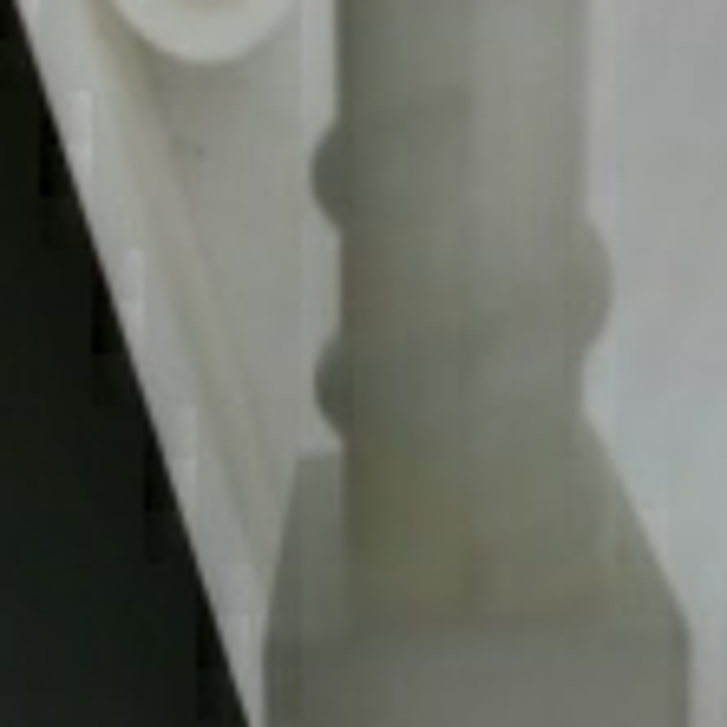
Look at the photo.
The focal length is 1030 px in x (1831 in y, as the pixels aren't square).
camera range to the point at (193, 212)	15.8 centimeters
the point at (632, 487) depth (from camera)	16.6 centimeters
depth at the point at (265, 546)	15.0 centimeters
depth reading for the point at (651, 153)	15.8 centimeters
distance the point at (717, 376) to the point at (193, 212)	8.4 centimeters
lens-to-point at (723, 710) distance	17.2 centimeters
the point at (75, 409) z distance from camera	16.4 centimeters
